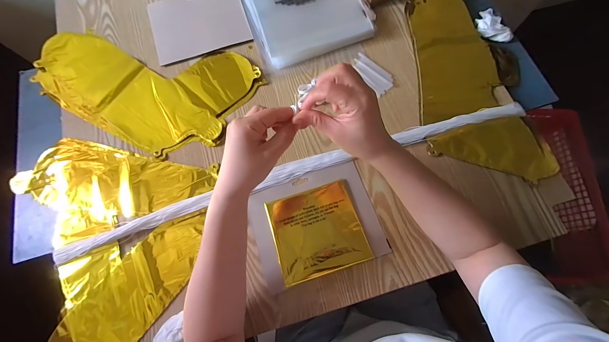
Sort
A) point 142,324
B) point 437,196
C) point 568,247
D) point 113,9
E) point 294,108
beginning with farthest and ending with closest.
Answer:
point 568,247, point 113,9, point 142,324, point 437,196, point 294,108

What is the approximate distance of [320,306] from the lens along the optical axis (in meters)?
0.40

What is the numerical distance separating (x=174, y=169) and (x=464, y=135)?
19.98 inches

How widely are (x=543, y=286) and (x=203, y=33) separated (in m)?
0.68

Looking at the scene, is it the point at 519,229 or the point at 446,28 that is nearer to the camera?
the point at 519,229

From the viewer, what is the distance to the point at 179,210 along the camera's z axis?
0.44m

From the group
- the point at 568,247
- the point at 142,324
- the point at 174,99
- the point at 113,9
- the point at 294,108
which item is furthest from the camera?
the point at 568,247

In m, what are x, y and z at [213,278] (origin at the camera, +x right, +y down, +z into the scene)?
(-0.103, 0.121, 0.302)

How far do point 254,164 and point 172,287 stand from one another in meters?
0.27

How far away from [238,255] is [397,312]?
0.36 meters

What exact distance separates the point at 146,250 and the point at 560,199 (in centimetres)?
67.2

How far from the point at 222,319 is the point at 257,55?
462 mm

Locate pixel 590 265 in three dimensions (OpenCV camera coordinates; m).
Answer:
(0.771, 0.254, 0.721)

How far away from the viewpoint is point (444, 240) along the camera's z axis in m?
0.35

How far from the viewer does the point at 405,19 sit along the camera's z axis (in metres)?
0.55

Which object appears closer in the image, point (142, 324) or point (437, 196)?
point (437, 196)

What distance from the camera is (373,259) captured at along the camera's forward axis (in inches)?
16.29

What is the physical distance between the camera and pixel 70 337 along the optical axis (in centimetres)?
40.1

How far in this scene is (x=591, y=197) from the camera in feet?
2.48

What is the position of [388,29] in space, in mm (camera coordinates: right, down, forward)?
(170, -287, 542)

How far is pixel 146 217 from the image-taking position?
433 mm

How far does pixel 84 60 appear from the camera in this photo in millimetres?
544

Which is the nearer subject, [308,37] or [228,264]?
[228,264]
